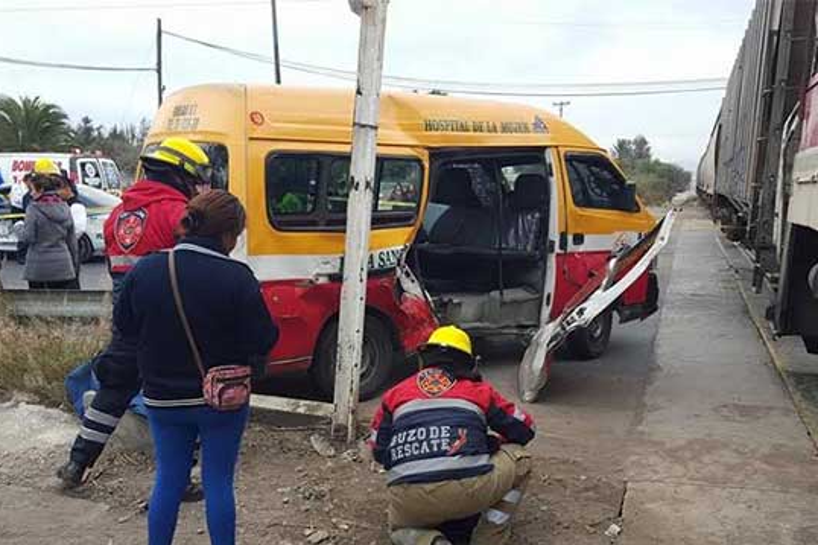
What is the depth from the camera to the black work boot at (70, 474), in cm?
448.4
